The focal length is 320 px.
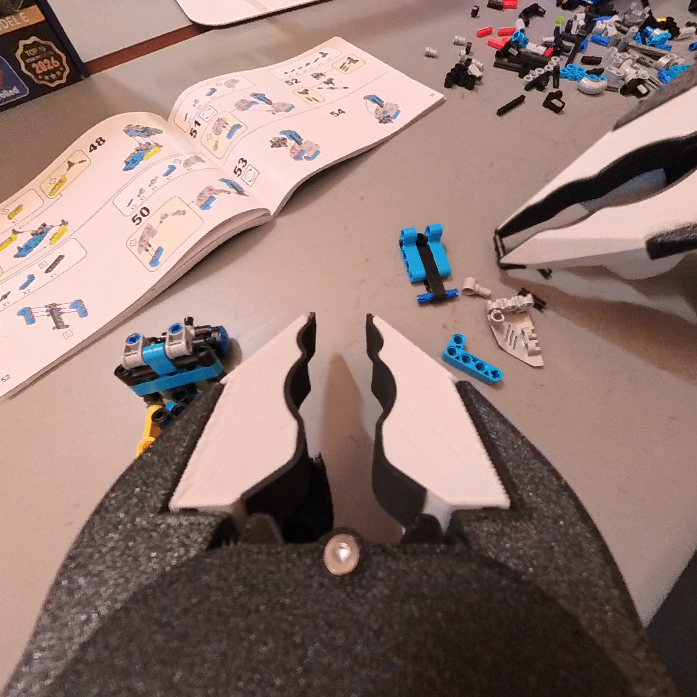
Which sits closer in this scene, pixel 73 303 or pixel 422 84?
pixel 73 303

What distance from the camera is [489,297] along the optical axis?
19.2 cm

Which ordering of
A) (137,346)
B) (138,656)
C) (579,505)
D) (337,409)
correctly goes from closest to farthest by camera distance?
(138,656) → (579,505) → (137,346) → (337,409)

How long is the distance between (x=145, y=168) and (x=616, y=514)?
0.32 m

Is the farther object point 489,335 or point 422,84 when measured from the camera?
point 422,84

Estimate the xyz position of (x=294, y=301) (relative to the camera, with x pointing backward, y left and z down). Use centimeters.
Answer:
(-18.8, 3.2, -2.8)

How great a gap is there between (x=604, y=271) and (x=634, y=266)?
40 millimetres

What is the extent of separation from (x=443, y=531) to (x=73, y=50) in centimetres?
40.5

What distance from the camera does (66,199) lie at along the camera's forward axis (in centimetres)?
20.1

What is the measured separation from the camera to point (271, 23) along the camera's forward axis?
0.993 feet

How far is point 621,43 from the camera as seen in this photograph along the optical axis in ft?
0.95

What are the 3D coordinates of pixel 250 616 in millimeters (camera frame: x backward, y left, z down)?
(-45, 14, 38)

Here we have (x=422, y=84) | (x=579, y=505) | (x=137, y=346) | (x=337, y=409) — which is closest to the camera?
(x=579, y=505)

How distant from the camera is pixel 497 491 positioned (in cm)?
6.5

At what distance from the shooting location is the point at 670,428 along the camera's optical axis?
16.4 cm

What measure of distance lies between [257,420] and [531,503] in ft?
0.21

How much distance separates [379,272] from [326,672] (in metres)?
0.18

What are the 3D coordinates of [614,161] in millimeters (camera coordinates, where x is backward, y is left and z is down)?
(-150, -124, -87)

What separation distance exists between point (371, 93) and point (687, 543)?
1.130ft

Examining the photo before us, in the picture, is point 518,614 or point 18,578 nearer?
point 518,614

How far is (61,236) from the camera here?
7.65 inches

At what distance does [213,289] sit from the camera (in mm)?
190

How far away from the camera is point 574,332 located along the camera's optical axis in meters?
0.18
